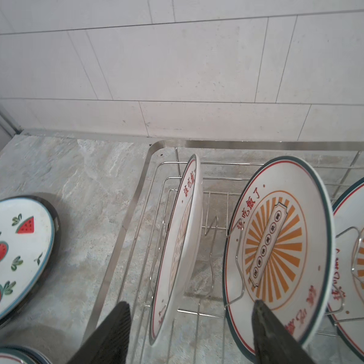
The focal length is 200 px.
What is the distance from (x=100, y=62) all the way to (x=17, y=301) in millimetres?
394

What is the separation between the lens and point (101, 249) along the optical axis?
334mm

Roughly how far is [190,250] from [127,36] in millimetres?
365

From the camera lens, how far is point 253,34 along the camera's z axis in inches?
12.55

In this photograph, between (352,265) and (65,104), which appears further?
(65,104)

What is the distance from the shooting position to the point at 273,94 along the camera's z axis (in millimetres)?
376

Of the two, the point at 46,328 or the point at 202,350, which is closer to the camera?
the point at 202,350

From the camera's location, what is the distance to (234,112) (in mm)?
418

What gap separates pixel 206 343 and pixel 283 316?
128 millimetres

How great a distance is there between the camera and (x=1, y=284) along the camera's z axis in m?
0.301

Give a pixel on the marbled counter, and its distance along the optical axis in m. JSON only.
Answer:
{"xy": [81, 196], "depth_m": 0.408}

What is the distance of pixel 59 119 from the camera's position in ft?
1.788

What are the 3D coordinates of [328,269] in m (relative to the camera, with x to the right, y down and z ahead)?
(0.090, 0.051, 0.120)

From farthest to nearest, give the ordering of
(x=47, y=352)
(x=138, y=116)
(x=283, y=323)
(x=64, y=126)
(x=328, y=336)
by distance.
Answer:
(x=64, y=126) → (x=138, y=116) → (x=47, y=352) → (x=328, y=336) → (x=283, y=323)

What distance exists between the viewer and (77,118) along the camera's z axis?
1.735 ft

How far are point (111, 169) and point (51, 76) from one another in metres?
0.226

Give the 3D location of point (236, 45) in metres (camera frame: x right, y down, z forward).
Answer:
(0.087, -0.200, 0.335)

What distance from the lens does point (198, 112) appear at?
43.8 centimetres
